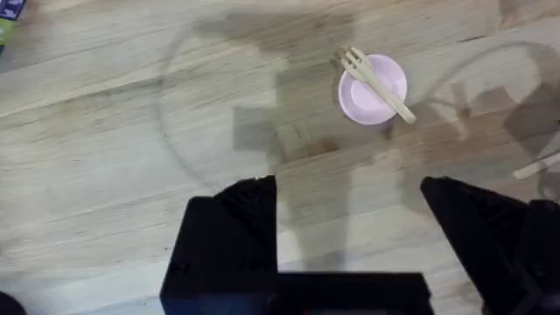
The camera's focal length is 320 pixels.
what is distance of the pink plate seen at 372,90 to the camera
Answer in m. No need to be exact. 0.37
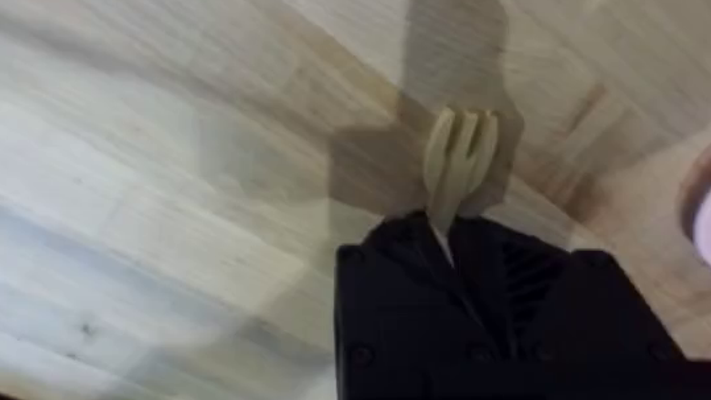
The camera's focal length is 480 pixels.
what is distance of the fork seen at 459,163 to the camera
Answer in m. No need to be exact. 0.20
